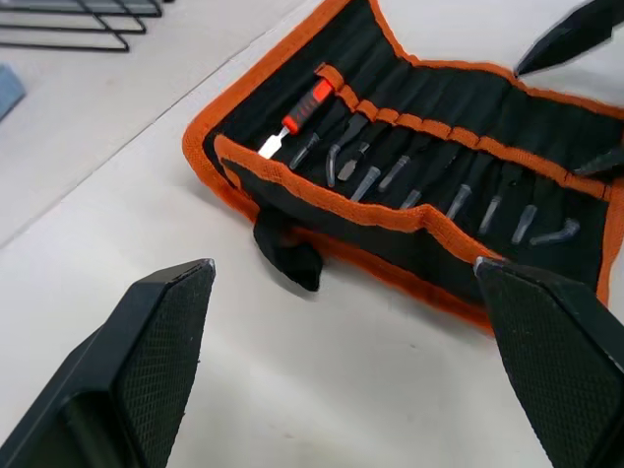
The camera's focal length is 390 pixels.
Operator: Checking: how far is the spot at (575, 431) from my camera right now?
Robot: 6.5 cm
Operator: How much depth separates the spot at (592, 227) from the spot at (289, 96)?
Robot: 4.5 cm
Operator: How far is the spot at (176, 359) from me, looking through this camera?
Robot: 7.6 cm
Operator: Say the depth of the spot at (586, 33).
Robot: 19.5 cm
Operator: Has the spot at (261, 364) got more than 7 cm of space between it and the camera? Write 1 for yes and 0 for no.
Robot: 1
Operator: Tell me the distance between the spot at (289, 96) and the spot at (586, 33).
Robot: 15.8 cm
